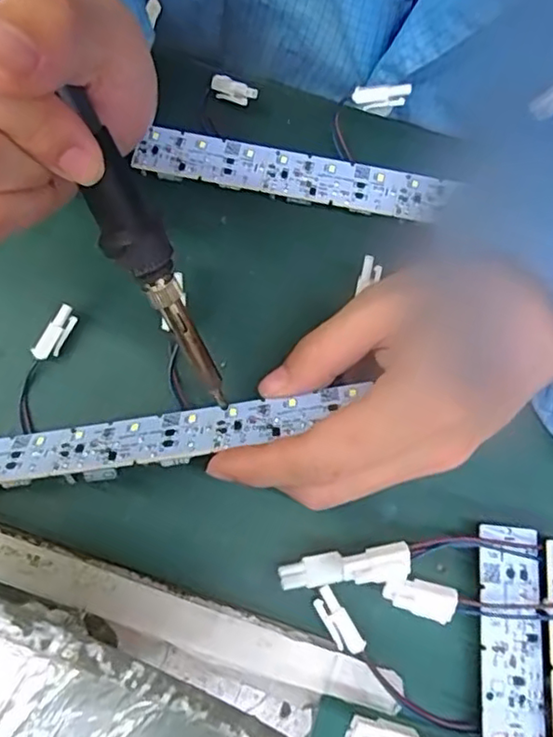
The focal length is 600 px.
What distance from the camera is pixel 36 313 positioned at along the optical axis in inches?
10.66

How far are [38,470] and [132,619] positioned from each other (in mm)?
69

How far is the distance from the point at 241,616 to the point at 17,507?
0.336 ft

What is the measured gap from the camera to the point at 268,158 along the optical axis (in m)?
0.286

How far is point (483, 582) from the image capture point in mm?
249

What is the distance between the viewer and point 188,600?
24.9cm

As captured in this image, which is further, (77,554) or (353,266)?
(353,266)

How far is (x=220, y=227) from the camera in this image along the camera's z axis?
0.949 feet

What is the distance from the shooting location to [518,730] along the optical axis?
9.40 inches

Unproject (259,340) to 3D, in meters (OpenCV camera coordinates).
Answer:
(-0.008, -0.013, 0.278)

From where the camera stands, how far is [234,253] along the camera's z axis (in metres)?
0.288

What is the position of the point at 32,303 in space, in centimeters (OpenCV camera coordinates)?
(-11.3, -3.0, 27.2)

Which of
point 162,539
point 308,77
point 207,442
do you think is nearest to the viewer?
point 207,442

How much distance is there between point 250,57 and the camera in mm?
351

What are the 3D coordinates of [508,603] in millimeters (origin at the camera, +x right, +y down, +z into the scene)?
(89, 89, 247)

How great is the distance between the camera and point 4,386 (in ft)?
0.875

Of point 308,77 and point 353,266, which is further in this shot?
point 308,77

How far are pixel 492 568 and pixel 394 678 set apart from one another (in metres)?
0.057

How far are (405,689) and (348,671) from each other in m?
0.023

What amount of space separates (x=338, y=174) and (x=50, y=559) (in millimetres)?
212

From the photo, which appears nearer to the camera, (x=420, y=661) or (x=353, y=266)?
(x=420, y=661)

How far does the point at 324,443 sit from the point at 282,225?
0.413 ft

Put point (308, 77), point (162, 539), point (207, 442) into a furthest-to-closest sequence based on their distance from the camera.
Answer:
1. point (308, 77)
2. point (162, 539)
3. point (207, 442)
